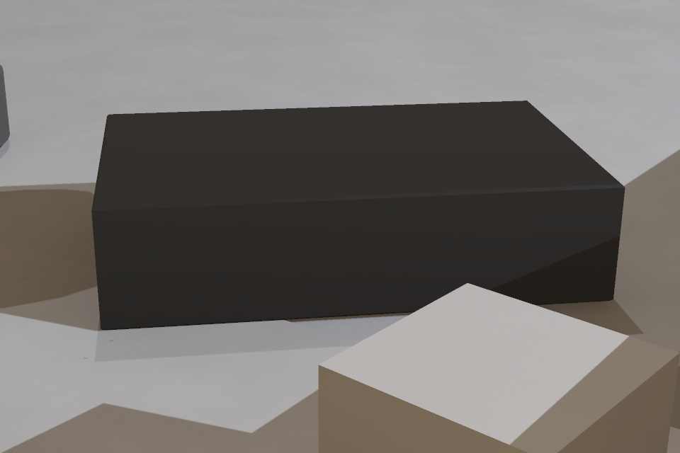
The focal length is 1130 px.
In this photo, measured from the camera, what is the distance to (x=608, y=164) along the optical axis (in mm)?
448

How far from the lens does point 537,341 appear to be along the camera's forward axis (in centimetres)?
20.4

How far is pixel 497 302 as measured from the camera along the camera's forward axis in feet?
0.719

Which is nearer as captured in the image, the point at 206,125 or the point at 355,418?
the point at 355,418

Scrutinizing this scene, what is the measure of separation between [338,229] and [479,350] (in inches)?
4.31

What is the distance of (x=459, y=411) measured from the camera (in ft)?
0.595

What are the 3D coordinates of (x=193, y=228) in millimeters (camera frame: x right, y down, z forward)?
(-39, 1, 299)

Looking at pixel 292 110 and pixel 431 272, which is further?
pixel 292 110

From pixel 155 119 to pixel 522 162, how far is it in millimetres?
121

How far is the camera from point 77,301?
1.063ft

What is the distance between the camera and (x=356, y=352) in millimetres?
200

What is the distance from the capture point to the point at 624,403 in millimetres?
186

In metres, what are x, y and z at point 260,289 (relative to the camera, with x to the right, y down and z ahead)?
(-0.022, 0.017, 0.308)

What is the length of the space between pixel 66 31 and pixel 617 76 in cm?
32.2

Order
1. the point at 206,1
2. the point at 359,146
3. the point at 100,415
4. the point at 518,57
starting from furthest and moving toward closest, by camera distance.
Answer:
the point at 206,1 > the point at 518,57 > the point at 359,146 > the point at 100,415

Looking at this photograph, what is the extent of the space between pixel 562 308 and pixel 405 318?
0.124 m

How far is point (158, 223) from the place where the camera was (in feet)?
0.975
